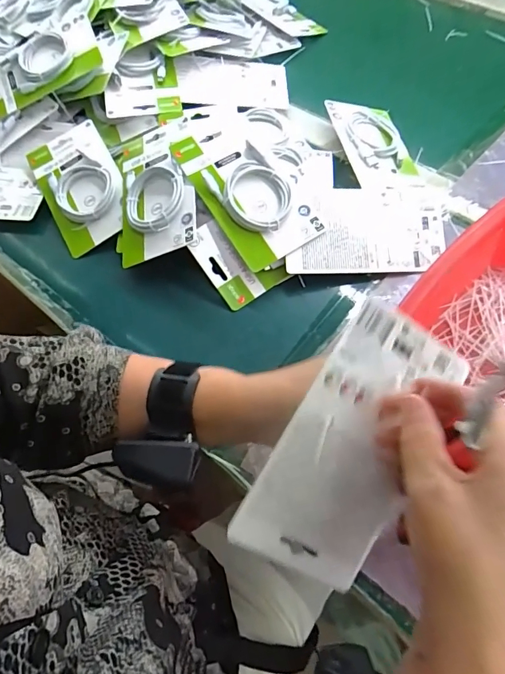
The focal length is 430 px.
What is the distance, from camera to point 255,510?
0.267 metres

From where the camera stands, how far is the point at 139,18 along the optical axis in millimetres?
585

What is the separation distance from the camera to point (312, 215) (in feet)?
1.567

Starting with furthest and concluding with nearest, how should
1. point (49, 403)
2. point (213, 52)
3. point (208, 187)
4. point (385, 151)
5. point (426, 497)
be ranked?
point (213, 52) > point (385, 151) > point (208, 187) > point (49, 403) > point (426, 497)

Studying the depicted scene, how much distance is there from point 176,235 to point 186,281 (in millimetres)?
55

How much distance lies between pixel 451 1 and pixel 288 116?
0.438 metres

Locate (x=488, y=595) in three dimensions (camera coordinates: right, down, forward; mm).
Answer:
(110, 120, 199)

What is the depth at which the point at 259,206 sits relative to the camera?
0.474m

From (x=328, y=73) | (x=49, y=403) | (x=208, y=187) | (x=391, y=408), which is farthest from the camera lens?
(x=328, y=73)

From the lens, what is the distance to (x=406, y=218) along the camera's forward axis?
0.485 metres

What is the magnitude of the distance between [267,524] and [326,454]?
0.192ft

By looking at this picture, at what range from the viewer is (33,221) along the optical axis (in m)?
0.547

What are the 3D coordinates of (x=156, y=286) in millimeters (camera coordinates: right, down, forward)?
(-113, -60, 500)

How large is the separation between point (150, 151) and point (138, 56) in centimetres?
17.7

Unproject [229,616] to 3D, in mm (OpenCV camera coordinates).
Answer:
(-22, 262, 400)

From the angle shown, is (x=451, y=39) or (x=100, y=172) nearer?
(x=100, y=172)

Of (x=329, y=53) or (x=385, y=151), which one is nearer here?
(x=385, y=151)

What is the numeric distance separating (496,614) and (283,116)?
0.601m

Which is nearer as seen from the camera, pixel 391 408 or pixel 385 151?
pixel 391 408

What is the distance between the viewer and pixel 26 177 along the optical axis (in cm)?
57.2

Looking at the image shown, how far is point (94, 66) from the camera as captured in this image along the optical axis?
0.573m

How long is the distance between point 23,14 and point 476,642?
96.8 centimetres

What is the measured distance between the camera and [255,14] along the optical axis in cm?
69.9
